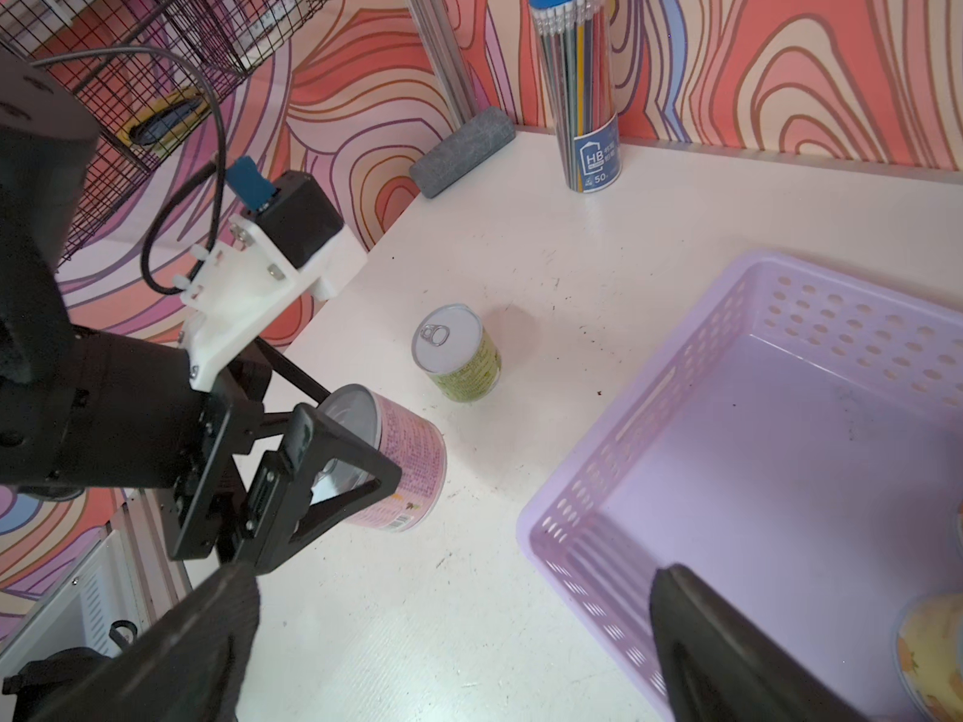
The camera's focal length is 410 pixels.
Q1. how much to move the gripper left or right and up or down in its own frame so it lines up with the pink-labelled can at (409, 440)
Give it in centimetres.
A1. left by 3.2cm, down by 6.3cm

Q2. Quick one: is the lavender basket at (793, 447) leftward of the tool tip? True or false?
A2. false

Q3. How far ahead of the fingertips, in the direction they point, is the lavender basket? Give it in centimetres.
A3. 17.6cm

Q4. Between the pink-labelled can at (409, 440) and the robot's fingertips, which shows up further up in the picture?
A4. the pink-labelled can at (409, 440)

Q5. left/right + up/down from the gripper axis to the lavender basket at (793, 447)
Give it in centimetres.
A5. right by 23.9cm, down by 9.9cm

